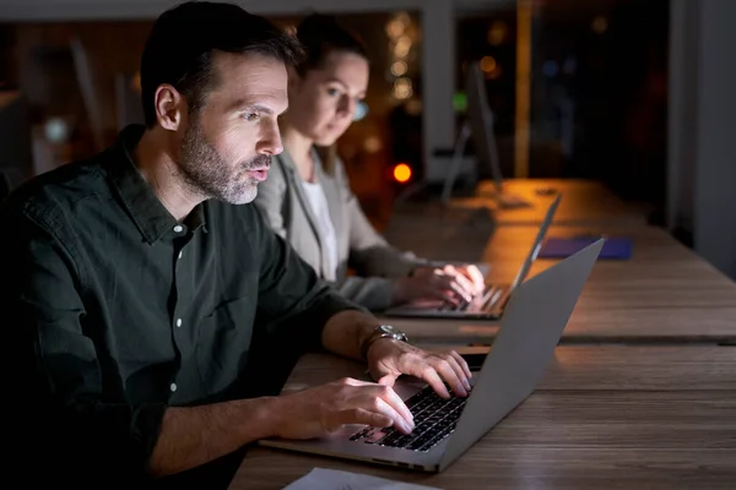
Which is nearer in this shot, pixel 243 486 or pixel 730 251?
pixel 243 486

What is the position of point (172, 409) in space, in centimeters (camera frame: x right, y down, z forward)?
(-26, 22, 131)

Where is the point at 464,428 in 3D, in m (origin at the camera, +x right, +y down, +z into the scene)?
(0.12, 0.22, 1.17)

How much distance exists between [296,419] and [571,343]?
73 centimetres

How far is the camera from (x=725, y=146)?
15.0 ft

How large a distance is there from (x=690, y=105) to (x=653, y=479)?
12.9 ft

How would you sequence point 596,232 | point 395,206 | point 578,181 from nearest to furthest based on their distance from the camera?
point 596,232 → point 395,206 → point 578,181

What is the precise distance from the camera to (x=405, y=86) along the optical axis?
6.40 metres

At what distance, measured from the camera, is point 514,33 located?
602 cm

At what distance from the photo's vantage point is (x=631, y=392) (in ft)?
4.81

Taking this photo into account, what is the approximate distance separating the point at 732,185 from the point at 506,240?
197 cm

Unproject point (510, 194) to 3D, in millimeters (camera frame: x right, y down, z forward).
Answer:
(641, -228, 4355)

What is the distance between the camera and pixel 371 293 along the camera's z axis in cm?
217

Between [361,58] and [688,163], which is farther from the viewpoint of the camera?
[688,163]

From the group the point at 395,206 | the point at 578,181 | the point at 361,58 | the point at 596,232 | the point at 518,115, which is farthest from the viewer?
the point at 518,115

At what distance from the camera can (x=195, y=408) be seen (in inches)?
51.6

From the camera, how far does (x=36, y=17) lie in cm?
546

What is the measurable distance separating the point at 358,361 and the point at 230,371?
263 millimetres

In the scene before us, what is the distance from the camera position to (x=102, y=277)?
1.53 metres

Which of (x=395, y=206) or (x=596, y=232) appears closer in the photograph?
(x=596, y=232)

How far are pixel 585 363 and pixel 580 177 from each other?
4.65m

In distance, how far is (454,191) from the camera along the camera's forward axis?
14.6ft

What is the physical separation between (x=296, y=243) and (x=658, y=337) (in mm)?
1027
